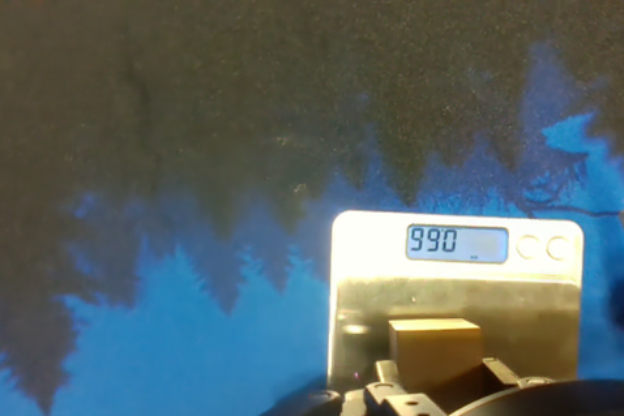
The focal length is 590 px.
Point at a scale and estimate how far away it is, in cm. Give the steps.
Position in the image: (481, 269)
Edges: (331, 301), (579, 308)
Span in the image = √((579 − 331)² + (308 − 301)²) = 248 px
True span ≈ 10.4 cm
Depth = focal length × true span / span in the image = 590 × 10.4 / 248 = 24.7 cm
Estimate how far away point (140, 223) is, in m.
0.255
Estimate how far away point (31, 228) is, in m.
0.254
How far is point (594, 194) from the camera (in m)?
0.259
